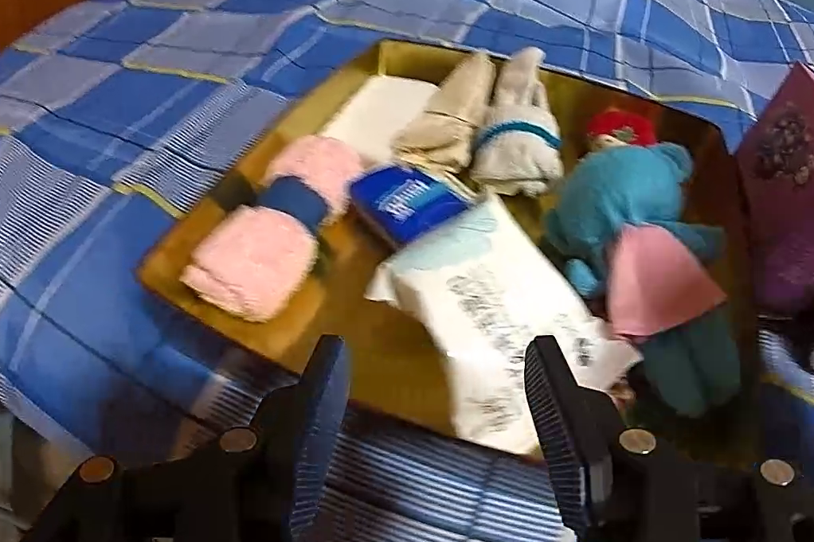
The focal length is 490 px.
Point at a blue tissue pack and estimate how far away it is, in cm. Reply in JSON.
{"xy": [400, 200], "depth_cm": 26.1}
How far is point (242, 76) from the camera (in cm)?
41.0
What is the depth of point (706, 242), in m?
0.224
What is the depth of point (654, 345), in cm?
20.3
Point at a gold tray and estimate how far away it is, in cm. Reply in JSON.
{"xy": [400, 376], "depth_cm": 21.9}
